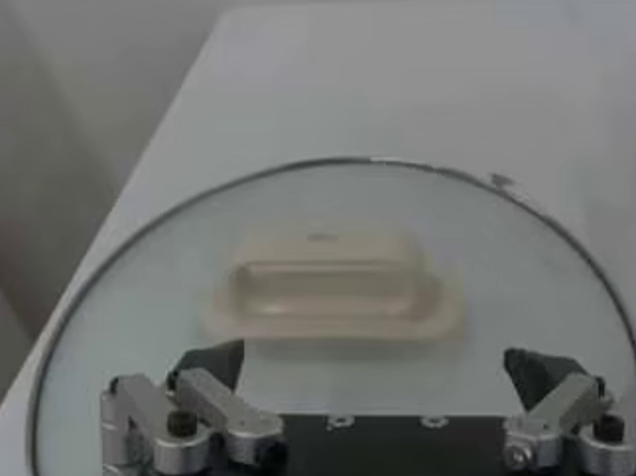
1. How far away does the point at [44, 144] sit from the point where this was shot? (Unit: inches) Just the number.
30.0
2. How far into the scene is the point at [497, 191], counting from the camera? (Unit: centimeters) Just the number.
38.1
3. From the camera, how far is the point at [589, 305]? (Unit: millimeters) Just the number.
318
